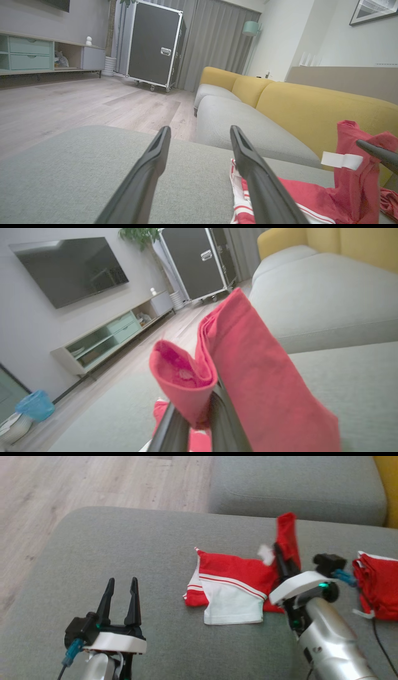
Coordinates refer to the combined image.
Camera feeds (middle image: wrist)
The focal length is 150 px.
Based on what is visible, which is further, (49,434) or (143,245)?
(143,245)

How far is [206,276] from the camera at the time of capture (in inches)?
93.97

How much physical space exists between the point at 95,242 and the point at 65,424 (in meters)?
2.346

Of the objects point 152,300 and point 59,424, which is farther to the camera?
point 152,300

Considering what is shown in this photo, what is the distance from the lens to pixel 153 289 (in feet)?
9.467

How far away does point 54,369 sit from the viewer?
1.661 meters

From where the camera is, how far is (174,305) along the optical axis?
9.918 ft

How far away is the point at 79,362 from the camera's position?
5.791 ft

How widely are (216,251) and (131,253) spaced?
1598 millimetres

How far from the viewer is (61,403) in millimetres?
1594

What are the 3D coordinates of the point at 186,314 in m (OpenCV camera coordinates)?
(-0.223, -0.654, 2.664)

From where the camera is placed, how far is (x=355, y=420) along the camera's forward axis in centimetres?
16.4

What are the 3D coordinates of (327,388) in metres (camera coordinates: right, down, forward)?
(0.182, 0.052, 0.212)

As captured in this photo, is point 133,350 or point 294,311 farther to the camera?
point 133,350

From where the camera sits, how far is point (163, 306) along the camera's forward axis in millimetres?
2759

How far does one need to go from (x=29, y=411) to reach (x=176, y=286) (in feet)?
10.462

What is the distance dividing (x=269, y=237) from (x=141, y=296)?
2.218 meters

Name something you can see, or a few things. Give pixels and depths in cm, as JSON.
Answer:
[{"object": "red cloth", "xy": [242, 364], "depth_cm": 12.0}]
